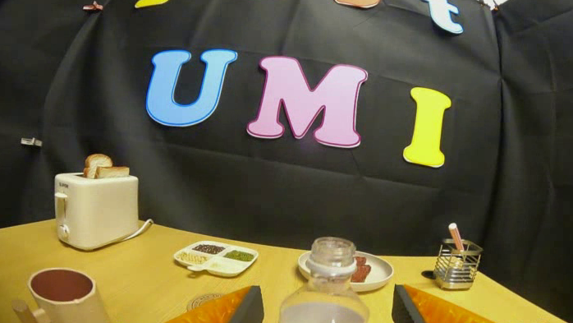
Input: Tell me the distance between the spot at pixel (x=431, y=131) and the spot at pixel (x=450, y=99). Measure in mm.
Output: About 163mm.
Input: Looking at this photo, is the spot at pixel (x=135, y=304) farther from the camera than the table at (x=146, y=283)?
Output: No.
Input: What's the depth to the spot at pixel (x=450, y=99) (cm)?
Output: About 78.4cm.
